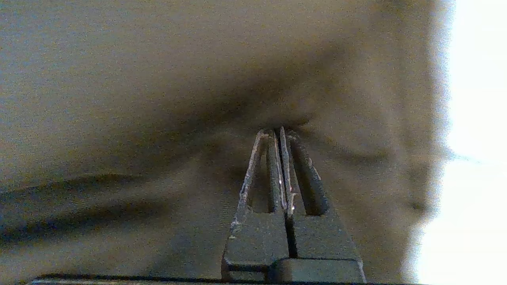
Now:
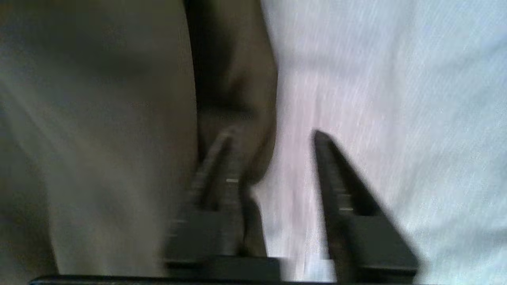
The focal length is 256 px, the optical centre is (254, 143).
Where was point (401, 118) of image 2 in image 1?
out of view
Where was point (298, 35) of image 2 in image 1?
[457, 126]
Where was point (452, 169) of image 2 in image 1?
out of view
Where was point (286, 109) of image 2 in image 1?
[430, 195]
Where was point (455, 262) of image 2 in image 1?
out of view
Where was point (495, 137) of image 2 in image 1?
out of view
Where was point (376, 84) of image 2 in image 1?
out of view
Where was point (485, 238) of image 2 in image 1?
out of view
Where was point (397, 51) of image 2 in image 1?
out of view
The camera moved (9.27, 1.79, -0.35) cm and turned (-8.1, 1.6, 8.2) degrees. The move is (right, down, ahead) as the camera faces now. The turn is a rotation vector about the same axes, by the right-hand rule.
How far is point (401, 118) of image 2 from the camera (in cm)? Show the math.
Same point in image 1: out of view, so can't triangulate
Depth by eye ≈ 17.8 cm
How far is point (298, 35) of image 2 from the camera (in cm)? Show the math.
Same point in image 1: (457, 126)
Lens distortion: small
Corrected for the turn = (457, 126) rotated by (8.1, -1.6, -8.2) degrees = (444, 61)
Disparity in x = 444 - 298 = 146 px
Pixels from centre = 444 - 254 = 190 px
Depth = (focal length × move right - pixels from centre × move ahead) / disparity = (256 × 9.27 - 190 × (-0.35)) / 146 = (2373.12 - (-66.5)) / 146 = 2439.62 / 146 = 16.7 cm
